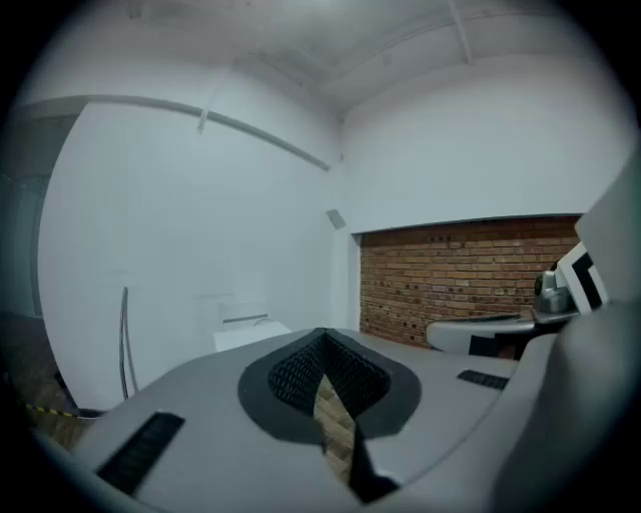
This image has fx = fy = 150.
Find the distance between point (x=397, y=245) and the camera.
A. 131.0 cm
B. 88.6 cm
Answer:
A. 131.0 cm
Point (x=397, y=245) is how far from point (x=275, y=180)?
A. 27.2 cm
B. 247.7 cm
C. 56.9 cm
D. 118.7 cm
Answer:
D. 118.7 cm
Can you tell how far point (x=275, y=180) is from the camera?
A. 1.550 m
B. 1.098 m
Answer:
B. 1.098 m
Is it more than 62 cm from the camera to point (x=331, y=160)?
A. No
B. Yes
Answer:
B. Yes
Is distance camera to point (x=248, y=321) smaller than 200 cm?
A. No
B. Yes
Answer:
B. Yes
